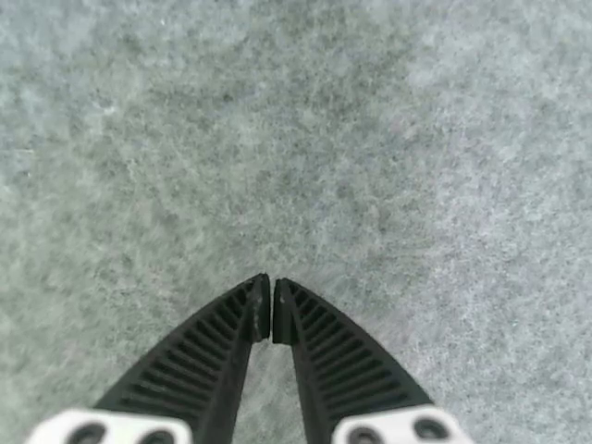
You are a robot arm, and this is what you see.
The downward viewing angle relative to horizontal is 83 degrees.
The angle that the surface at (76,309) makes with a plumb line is 90 degrees.
